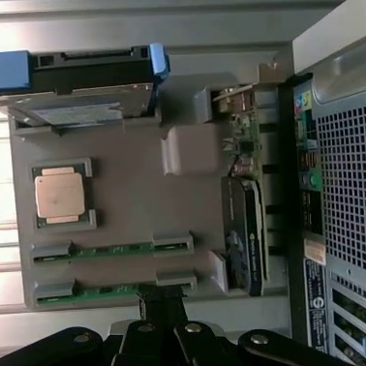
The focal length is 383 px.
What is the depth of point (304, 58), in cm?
29.7
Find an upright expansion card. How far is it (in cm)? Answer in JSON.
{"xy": [244, 211], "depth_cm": 28.9}
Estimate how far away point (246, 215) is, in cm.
28.7
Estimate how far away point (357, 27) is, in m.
0.227
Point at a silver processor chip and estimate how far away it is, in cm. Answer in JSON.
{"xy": [63, 195], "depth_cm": 34.3}
